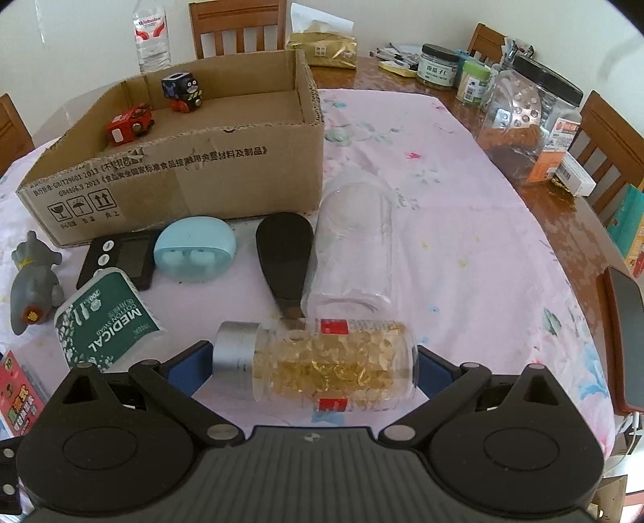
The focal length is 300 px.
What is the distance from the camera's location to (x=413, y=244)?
0.22 m

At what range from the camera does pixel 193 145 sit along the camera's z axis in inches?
6.26

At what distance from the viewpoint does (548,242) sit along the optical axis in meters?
0.23

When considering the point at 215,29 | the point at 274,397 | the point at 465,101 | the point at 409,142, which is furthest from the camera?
the point at 215,29

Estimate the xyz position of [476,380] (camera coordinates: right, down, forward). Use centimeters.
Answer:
(4.9, 3.1, 7.5)

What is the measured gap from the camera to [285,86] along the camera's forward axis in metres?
0.34

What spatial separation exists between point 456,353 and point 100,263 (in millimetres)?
260

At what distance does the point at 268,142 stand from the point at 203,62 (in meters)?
0.26

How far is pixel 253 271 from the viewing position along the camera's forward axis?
198 mm

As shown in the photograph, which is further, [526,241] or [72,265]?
[526,241]

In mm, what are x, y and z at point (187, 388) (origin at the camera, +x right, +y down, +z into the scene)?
(-47, 43, 101)

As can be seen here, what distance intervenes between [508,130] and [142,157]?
0.38m

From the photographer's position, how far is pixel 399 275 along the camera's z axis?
0.20m

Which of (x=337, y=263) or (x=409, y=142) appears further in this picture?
(x=409, y=142)

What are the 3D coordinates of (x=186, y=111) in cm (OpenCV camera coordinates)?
(-15.7, -20.6, 31.0)

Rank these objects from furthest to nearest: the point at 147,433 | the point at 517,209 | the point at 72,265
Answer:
the point at 517,209 → the point at 72,265 → the point at 147,433

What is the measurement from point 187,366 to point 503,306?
206mm

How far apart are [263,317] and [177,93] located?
306 mm

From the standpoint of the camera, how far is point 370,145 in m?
0.29

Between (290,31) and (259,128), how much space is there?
1.23 meters

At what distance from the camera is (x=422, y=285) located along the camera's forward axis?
0.644ft

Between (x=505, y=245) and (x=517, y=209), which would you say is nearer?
(x=505, y=245)

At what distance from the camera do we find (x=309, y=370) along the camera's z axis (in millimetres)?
111
